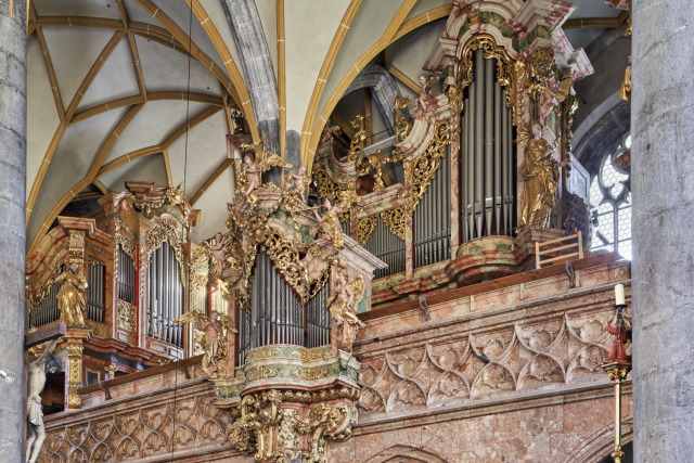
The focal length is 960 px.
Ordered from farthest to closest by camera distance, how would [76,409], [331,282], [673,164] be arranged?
[76,409] → [331,282] → [673,164]

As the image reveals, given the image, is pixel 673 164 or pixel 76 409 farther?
pixel 76 409

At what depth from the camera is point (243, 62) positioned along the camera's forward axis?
41.4 ft

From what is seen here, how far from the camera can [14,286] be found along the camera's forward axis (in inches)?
202

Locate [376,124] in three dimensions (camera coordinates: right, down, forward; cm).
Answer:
(47, -169, 1522)

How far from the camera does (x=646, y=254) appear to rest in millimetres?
4168

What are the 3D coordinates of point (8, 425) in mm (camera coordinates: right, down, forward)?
(-1746, 1000, 4973)

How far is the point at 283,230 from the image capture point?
1166 cm

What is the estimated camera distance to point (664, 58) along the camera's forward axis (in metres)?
4.29

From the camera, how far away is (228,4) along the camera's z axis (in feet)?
41.4

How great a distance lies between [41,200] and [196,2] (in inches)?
213

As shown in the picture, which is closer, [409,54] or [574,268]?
[574,268]

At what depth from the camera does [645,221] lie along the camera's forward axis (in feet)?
13.8

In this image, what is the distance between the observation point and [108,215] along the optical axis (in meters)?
16.5

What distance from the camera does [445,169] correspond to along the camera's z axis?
12.8 meters

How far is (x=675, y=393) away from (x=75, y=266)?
12959 millimetres

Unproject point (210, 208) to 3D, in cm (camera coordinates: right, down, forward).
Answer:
(-260, -44, 1847)

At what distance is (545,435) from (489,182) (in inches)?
148

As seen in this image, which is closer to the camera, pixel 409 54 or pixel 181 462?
pixel 181 462

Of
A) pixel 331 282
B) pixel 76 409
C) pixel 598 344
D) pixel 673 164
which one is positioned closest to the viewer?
pixel 673 164

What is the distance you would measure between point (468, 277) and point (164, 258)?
7.13m

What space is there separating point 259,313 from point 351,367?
1319 mm

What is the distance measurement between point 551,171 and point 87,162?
8723 millimetres
